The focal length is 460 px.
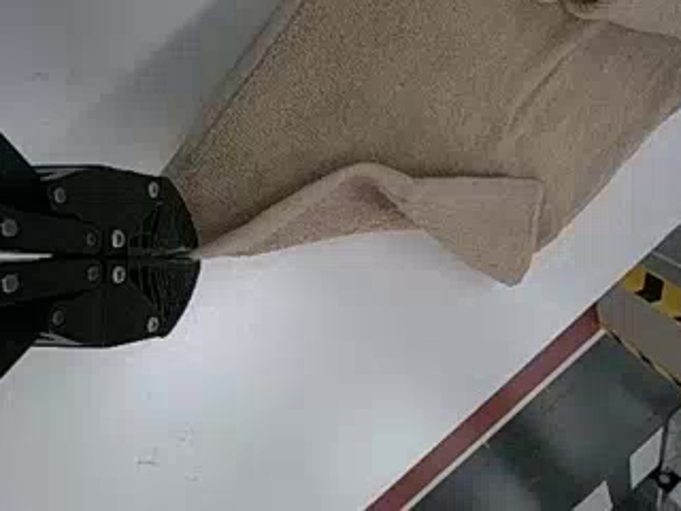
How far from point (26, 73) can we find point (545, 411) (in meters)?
3.559

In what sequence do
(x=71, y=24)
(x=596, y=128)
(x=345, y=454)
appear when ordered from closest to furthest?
(x=71, y=24), (x=596, y=128), (x=345, y=454)

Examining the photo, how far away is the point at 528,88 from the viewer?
1.029 ft

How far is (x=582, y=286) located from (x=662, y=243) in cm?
193.7

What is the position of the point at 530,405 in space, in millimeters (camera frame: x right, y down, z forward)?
(1241, 978, 2966)

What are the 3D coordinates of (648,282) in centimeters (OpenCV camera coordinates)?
(137.8, 12.0, 201.6)

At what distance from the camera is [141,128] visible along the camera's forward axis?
218mm

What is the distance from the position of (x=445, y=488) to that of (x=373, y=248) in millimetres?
3161

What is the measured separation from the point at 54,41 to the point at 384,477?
51.3 centimetres

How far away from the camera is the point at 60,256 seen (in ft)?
0.418

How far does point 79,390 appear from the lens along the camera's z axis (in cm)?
27.8

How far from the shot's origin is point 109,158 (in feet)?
0.717

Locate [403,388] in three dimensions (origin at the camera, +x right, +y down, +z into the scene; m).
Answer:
(0.061, 0.130, 0.450)

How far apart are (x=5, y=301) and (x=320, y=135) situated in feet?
0.592

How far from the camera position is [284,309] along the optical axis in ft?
1.055

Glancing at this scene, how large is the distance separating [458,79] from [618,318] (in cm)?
266.0

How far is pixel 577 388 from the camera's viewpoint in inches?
127.18

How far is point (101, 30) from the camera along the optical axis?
0.191 metres

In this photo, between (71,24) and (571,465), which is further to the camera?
(571,465)

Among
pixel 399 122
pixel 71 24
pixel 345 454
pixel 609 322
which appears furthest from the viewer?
pixel 609 322

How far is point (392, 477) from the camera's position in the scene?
0.540 meters

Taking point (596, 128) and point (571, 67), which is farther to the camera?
point (596, 128)

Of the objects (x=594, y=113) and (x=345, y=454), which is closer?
(x=594, y=113)
